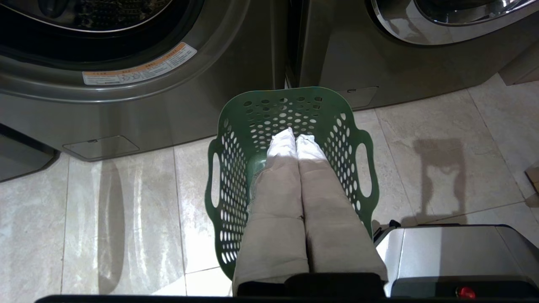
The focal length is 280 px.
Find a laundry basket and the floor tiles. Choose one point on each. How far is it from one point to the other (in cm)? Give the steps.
Laundry basket: pixel (236, 168), depth ≈ 67.6 cm
Floor tiles: pixel (105, 219), depth ≈ 78.1 cm
Difference in the image plane ≈ 41.4 cm
Depth difference = 78.1 − 67.6 = 10.5 cm
Straight-line distance = √(difference in the image plane² + depth difference²) = √(41.4² + 10.5²) = 42.7 cm
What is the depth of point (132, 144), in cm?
76.6
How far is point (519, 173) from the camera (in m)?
0.798
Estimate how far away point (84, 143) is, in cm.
70.5
